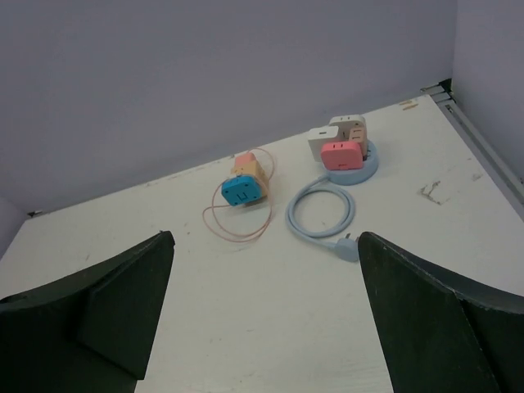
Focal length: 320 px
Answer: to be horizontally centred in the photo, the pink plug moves left.
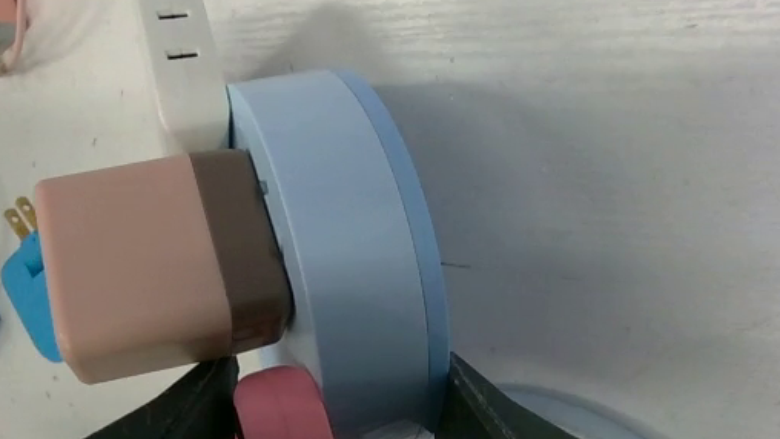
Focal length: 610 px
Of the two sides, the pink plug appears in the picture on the left.
